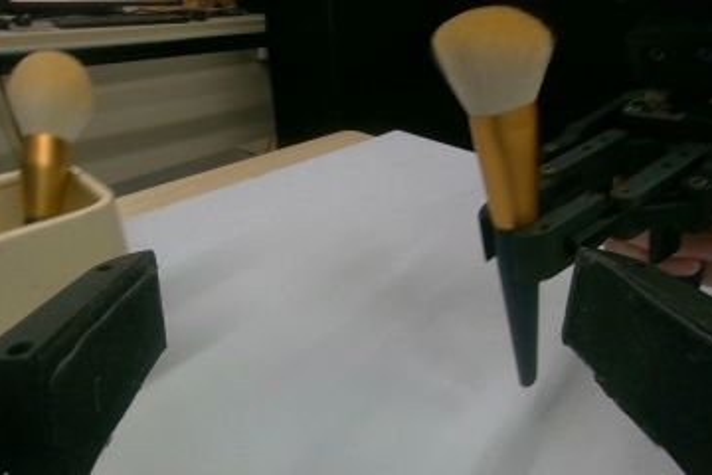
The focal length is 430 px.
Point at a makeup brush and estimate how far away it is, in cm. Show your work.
Position in the image: (48, 86)
Edge pixels: (43, 53), (65, 194)
Size in pixels = sqrt((65 - 43)^2 + (194 - 53)^2) = 143 px
Actual size: about 7.7 cm
Depth = focal length * actual size / size in pixels = 430 * 7.7 / 143 = 23.2 cm
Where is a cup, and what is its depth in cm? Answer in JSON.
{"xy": [4, 262], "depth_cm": 19.3}
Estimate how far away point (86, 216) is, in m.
0.212
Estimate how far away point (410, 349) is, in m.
0.284
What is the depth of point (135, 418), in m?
0.236
